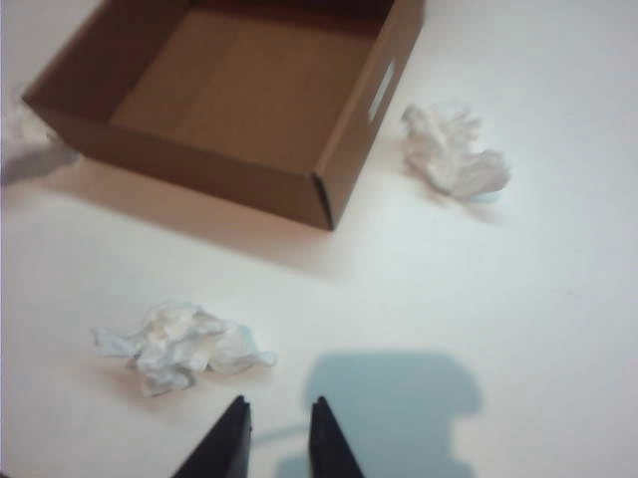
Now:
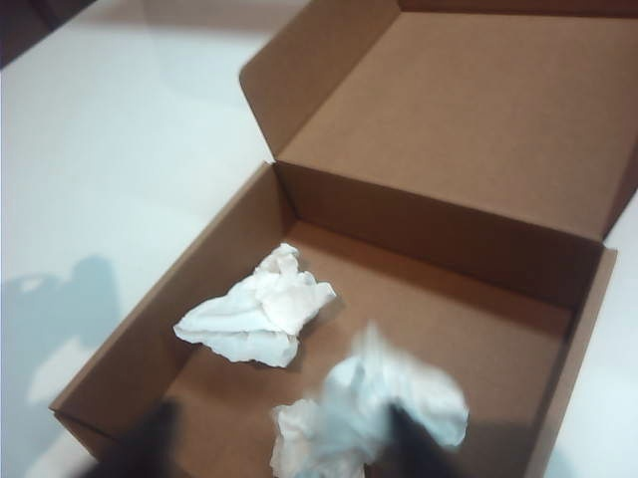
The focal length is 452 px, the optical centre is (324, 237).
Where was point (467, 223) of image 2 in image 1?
out of view
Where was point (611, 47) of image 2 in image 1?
out of view
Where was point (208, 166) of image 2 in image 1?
out of view
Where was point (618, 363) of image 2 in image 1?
[443, 52]
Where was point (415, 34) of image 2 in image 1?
out of view
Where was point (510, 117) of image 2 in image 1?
out of view
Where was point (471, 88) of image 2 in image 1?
out of view
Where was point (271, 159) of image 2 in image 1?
out of view
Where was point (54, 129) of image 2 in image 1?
out of view
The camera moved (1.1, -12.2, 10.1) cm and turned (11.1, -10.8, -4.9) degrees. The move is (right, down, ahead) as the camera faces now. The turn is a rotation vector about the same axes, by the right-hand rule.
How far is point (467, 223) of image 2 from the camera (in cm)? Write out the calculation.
In image 1: out of view, so can't triangulate
Estimated depth ≈ 23.9 cm
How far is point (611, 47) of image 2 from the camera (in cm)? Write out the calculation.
In image 1: out of view, so can't triangulate
Estimated depth ≈ 27.4 cm
